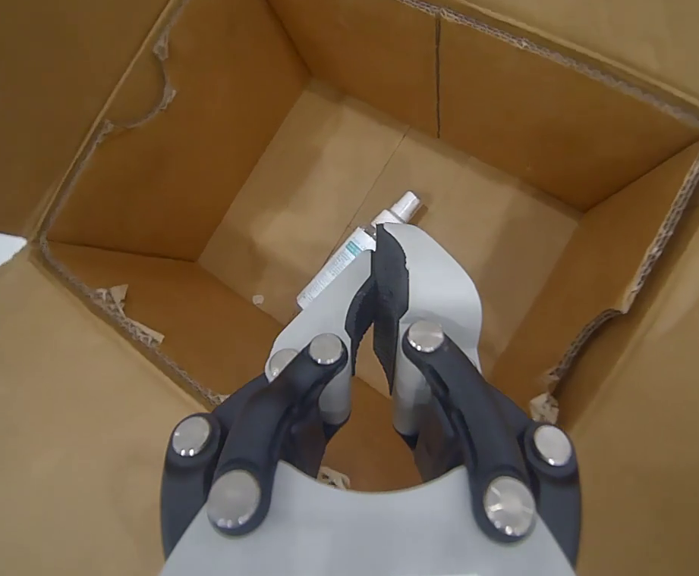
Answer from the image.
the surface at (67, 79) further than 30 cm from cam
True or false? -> false
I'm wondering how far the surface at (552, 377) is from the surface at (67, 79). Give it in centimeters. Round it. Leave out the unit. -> 29
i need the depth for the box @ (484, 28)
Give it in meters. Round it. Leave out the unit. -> 0.16
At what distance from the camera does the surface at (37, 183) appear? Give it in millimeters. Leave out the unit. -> 206
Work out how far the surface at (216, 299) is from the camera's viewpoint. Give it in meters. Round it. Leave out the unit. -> 0.31
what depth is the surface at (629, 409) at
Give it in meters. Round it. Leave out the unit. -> 0.13
